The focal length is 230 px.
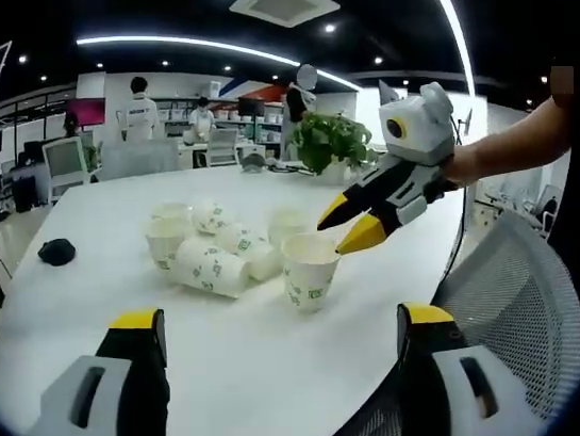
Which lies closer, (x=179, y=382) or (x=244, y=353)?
(x=179, y=382)

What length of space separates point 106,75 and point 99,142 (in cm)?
155.8

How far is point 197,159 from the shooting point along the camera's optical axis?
9.520 feet

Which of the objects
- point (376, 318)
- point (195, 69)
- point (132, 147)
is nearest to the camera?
point (376, 318)

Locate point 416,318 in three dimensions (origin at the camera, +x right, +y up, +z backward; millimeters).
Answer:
(59, -48, -86)

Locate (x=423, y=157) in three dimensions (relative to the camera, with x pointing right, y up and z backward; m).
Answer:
(0.137, 0.059, -0.195)

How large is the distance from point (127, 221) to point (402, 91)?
6.400m

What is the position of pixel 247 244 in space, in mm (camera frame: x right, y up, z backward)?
(-60, -38, -312)

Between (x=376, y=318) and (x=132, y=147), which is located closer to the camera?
(x=376, y=318)

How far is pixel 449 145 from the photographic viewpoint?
184 millimetres

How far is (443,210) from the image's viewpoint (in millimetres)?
723

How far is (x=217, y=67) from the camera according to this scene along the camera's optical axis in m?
4.493

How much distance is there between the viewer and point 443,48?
243.8 cm

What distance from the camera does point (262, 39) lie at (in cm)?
323.1

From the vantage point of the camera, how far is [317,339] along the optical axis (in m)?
0.229

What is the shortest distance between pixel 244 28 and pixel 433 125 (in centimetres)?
410.5

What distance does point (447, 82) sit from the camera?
3612 mm

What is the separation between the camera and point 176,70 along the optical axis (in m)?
3.961

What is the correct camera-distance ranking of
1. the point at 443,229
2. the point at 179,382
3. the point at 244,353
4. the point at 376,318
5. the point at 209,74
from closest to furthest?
1. the point at 179,382
2. the point at 244,353
3. the point at 376,318
4. the point at 443,229
5. the point at 209,74

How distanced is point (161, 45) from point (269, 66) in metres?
2.901

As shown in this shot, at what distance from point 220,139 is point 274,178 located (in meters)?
2.299

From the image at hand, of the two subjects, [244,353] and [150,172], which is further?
[150,172]

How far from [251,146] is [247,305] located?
3.245 meters
